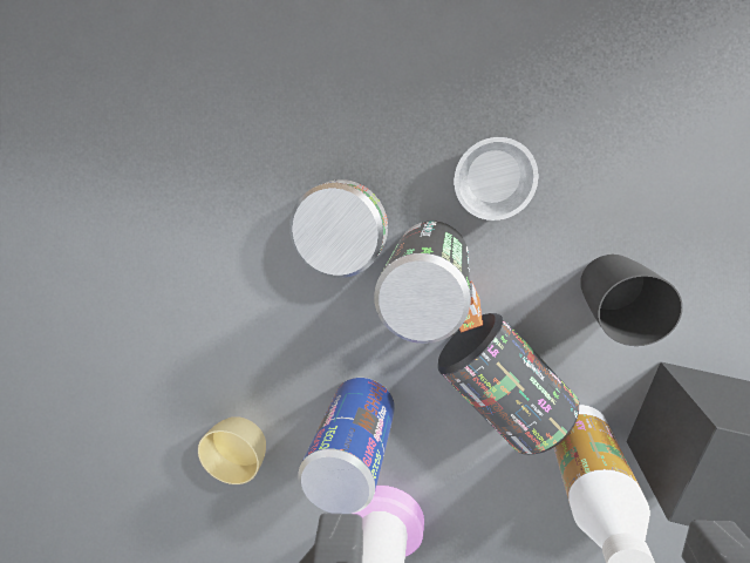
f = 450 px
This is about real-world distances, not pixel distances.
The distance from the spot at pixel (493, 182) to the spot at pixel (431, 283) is 13.8 centimetres.
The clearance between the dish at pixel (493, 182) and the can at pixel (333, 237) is 6.6 centimetres.
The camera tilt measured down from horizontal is 69°.
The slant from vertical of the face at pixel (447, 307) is 90°.
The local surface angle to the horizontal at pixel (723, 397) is 90°.
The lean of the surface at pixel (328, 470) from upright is 90°.
